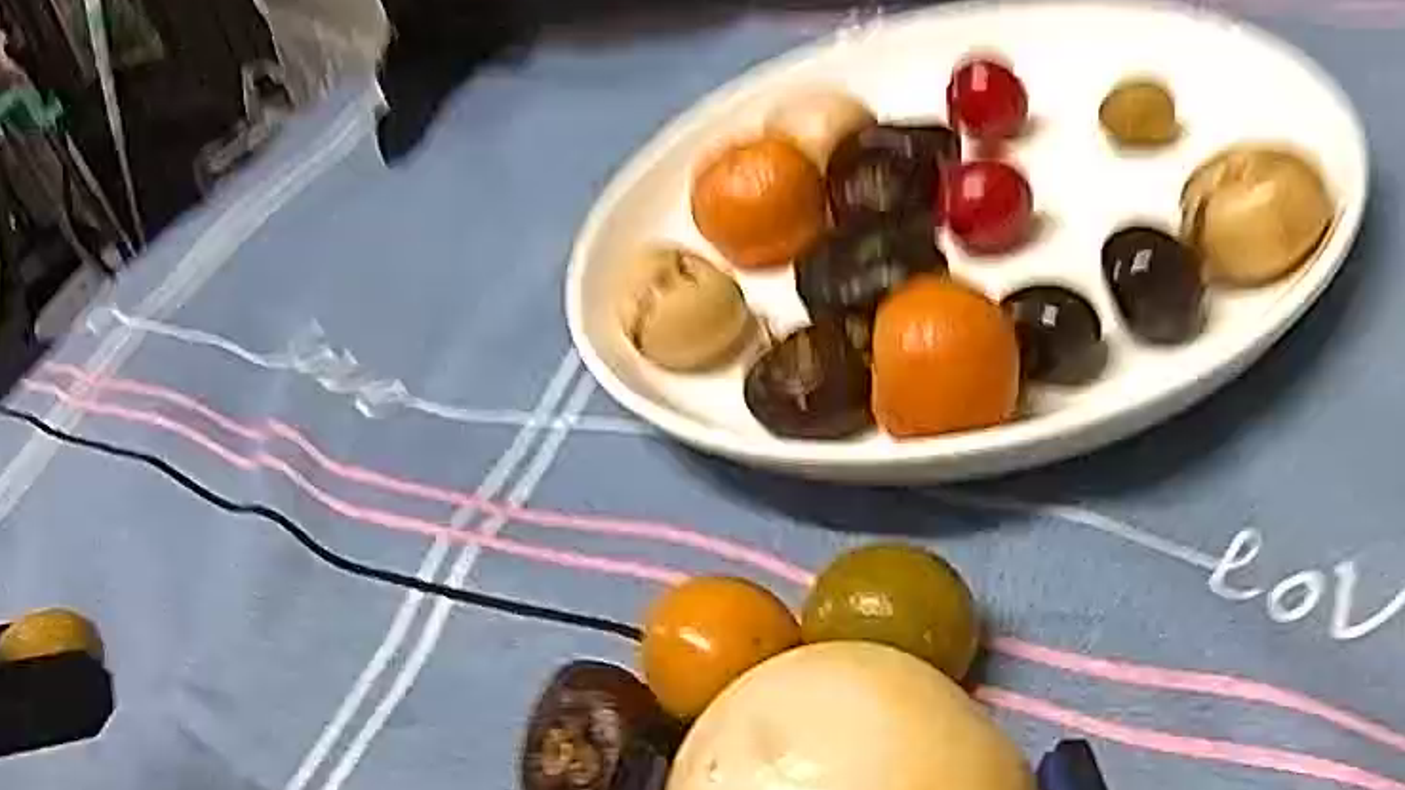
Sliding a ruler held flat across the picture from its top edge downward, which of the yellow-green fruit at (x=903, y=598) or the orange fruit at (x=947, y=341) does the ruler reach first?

the orange fruit

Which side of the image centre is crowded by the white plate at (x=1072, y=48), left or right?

right

